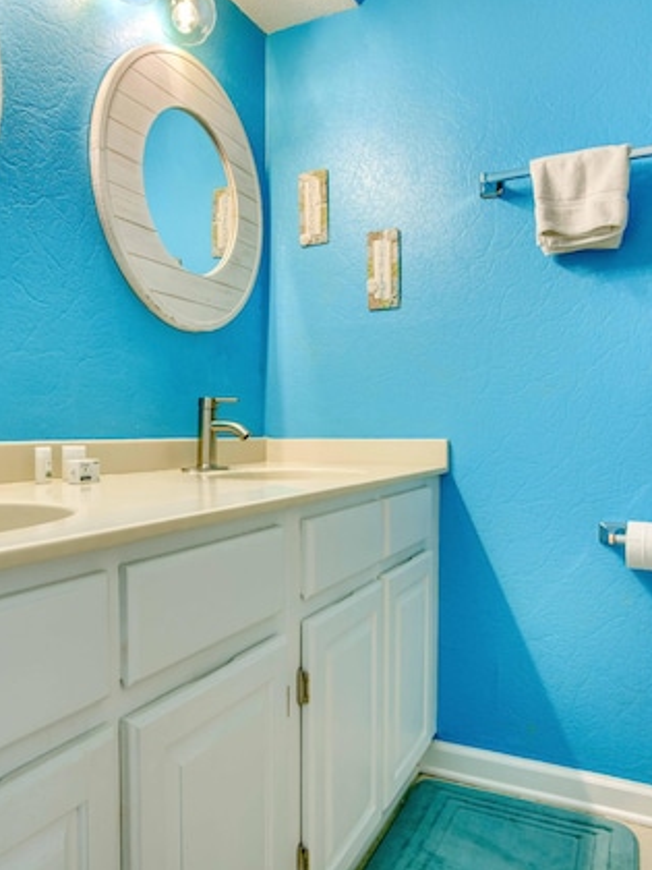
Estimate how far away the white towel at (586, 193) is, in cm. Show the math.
Edge pixels: (580, 150), (580, 251)
Physical span ≈ 24.2 cm
Apparent span = 251 - 150 = 101 px
Focal length ≈ 650 px
Depth = focal length × physical span / apparent span = 650 × 24.2 / 101 = 155.7 cm
